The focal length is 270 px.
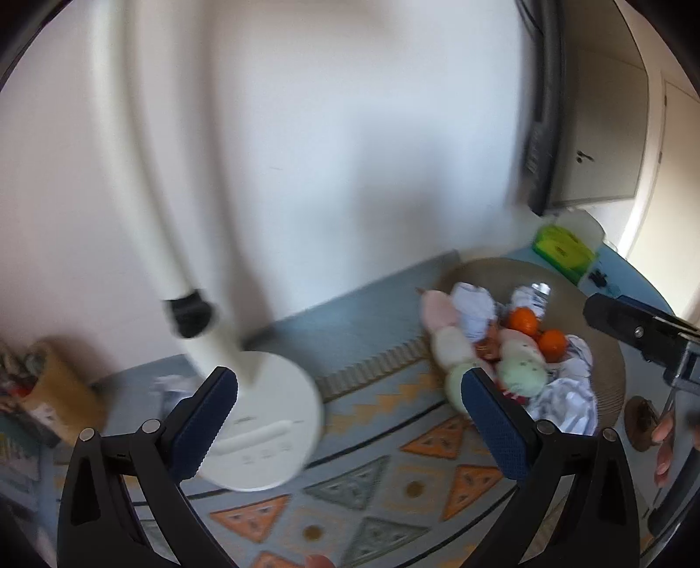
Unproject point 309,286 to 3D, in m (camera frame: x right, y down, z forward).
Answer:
(-0.039, -0.006, 0.305)

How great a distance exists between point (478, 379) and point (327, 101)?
21.8cm

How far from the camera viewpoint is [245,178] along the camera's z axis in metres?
0.193

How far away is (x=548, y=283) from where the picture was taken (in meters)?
0.327

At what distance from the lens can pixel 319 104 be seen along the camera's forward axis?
17.8 centimetres

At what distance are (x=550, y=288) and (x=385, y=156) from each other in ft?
1.047

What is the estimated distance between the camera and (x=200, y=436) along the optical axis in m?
0.068

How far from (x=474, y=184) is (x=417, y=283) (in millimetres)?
172

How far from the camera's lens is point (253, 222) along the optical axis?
0.729ft

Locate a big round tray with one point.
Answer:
(608, 376)

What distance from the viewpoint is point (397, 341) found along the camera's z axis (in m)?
0.343

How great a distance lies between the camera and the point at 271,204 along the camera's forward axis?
0.716 feet

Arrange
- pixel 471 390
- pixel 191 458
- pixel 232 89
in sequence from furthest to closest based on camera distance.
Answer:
pixel 232 89
pixel 471 390
pixel 191 458

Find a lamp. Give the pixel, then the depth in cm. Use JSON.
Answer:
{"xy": [267, 428], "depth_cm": 24.3}

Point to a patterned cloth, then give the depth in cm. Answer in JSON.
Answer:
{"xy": [372, 485], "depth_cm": 21.1}

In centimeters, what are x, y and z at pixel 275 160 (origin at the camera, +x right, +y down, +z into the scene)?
(-5.5, -10.6, 19.4)

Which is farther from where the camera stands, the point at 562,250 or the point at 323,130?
the point at 562,250

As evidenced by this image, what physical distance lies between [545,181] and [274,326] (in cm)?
39.9

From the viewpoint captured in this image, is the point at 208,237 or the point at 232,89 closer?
the point at 232,89

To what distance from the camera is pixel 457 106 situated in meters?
0.220
